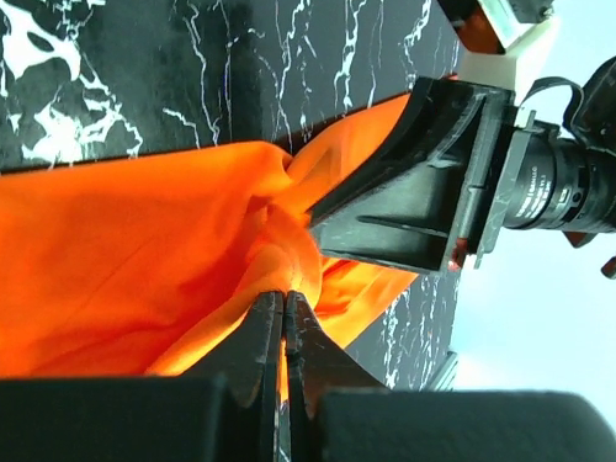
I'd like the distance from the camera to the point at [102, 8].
Around 18.0cm

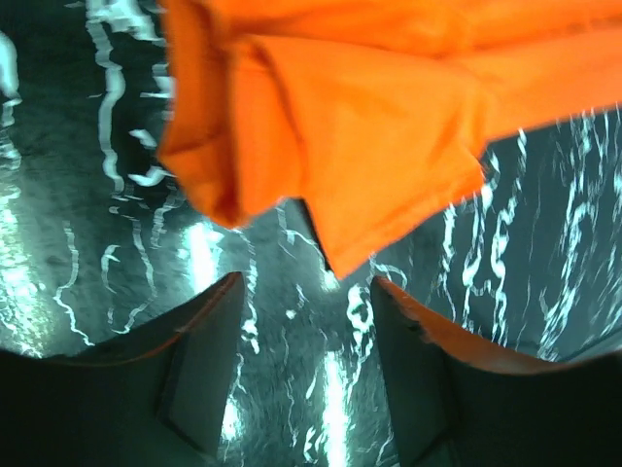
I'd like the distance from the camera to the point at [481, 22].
Around 27.7cm

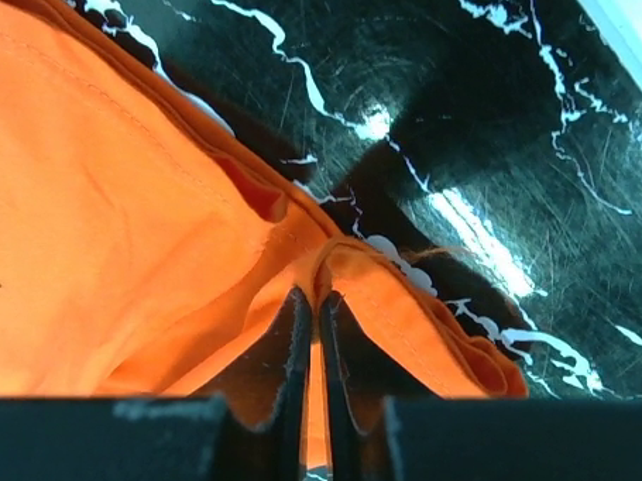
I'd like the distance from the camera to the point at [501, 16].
Around 11.7cm

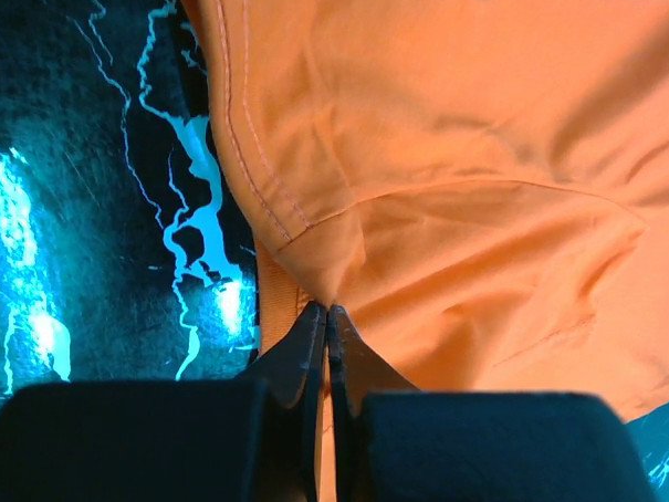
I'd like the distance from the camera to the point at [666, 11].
Around 18.6cm

